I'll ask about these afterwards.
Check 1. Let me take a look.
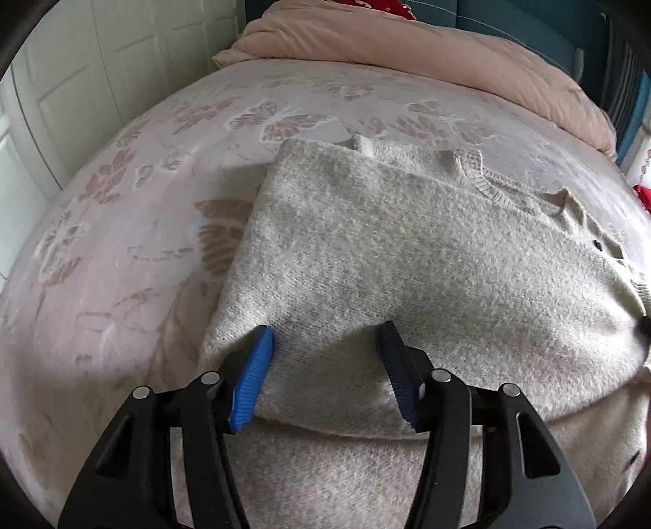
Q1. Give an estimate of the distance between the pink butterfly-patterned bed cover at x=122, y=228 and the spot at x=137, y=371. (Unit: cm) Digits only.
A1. 12.3

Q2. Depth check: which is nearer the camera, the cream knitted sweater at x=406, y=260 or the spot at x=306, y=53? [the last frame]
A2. cream knitted sweater at x=406, y=260

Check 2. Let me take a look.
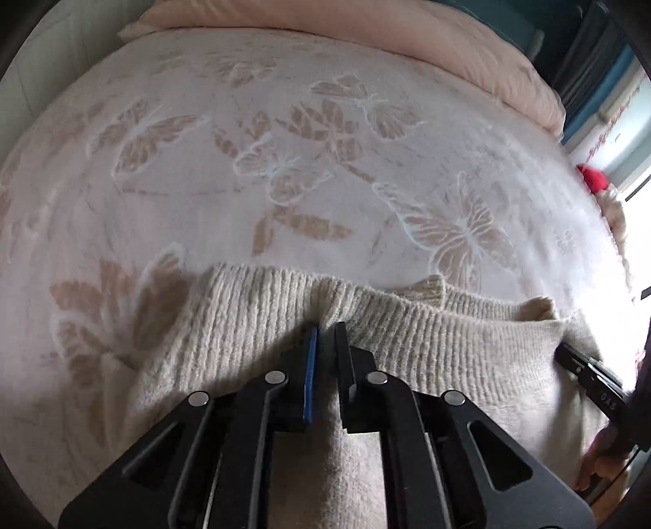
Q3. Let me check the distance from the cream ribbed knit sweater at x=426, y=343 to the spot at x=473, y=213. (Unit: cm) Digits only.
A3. 14.5

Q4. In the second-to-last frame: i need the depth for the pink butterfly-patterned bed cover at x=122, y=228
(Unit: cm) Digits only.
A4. 15.6

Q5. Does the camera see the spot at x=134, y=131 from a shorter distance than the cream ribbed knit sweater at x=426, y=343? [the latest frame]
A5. nope

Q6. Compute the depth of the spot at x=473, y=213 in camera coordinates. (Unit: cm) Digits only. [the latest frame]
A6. 20.4

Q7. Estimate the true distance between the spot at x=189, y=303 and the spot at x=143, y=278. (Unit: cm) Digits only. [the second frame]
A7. 3.8

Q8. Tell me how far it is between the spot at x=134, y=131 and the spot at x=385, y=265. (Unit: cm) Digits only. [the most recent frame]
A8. 24.6

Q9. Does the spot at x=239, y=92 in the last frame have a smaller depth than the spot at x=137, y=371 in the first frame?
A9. nope

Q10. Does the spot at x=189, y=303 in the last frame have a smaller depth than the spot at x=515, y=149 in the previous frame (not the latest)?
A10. yep

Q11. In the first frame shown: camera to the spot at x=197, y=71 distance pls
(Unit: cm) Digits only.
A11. 92.1

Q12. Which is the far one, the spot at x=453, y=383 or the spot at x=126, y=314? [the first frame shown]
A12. spot at x=126, y=314

